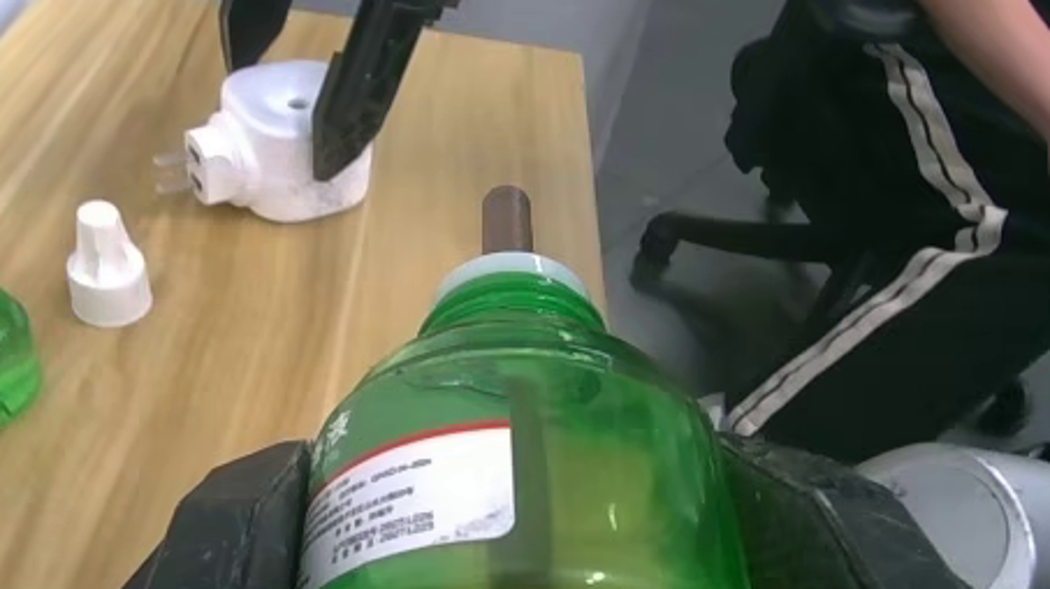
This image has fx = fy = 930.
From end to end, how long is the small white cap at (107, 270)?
Approx. 4.3 cm
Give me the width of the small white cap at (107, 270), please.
Approx. 2.4 cm
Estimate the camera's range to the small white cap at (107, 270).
Approx. 30.8 cm
